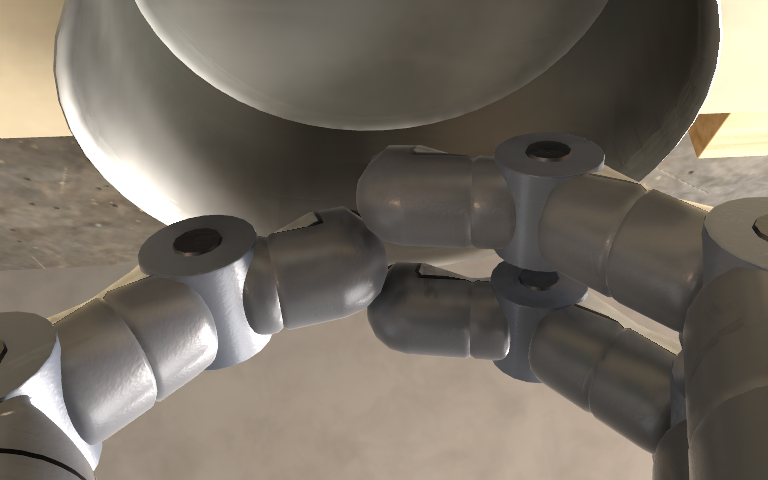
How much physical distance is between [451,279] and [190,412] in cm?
188.4

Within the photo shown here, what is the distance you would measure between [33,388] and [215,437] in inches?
73.36

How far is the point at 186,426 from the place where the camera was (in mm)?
1827

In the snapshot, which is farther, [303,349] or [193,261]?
[303,349]

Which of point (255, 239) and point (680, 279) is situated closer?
point (680, 279)

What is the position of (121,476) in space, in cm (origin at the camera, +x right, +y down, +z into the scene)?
(-70.7, 63.7, 176.4)

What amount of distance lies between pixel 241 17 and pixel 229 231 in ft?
0.19

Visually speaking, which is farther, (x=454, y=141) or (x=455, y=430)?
(x=455, y=430)

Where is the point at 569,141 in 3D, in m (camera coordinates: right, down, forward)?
(0.028, -0.015, 0.100)

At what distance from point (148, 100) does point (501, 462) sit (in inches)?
71.13

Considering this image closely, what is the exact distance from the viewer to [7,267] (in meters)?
0.76

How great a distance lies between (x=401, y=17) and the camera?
5.52 inches

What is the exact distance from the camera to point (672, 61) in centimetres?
11.2

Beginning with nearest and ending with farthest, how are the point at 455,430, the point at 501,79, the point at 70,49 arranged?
the point at 70,49 → the point at 501,79 → the point at 455,430

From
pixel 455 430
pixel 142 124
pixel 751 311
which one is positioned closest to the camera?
pixel 751 311

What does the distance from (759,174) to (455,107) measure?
2.057 feet

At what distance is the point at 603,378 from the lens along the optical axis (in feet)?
0.31

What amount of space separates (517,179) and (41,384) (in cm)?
6.7

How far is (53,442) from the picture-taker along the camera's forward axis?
72mm

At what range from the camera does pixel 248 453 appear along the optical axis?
179.3 cm

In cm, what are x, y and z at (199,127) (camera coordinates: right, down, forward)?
(-4.1, -2.5, 14.5)

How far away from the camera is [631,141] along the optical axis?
0.13m

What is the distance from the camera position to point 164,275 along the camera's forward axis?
0.313ft
